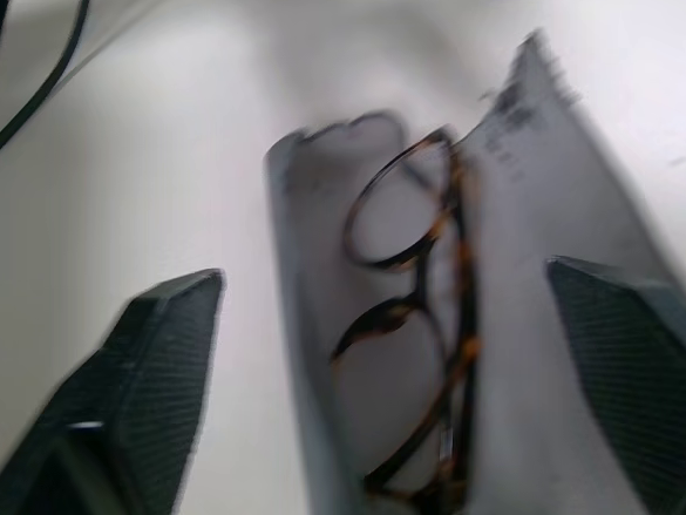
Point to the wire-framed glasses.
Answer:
(421, 326)

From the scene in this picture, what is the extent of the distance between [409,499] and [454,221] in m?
0.100

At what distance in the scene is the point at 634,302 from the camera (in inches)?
2.85

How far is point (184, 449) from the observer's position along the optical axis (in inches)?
2.93

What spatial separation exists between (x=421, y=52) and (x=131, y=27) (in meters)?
0.177

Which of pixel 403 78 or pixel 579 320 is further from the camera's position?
pixel 403 78

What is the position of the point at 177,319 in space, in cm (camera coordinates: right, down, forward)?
(-2.7, 1.0, 7.5)

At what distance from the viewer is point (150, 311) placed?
0.071 metres

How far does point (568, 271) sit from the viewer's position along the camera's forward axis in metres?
0.095

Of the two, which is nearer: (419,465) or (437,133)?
(419,465)

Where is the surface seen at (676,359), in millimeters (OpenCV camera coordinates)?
(46, 14, 64)

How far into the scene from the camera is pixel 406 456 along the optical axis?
14.2 centimetres

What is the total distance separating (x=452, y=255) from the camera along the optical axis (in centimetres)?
17.5

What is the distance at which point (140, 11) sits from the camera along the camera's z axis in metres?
0.282

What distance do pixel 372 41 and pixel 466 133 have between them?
83mm

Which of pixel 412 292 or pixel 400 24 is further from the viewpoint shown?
pixel 400 24

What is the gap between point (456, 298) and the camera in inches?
6.54
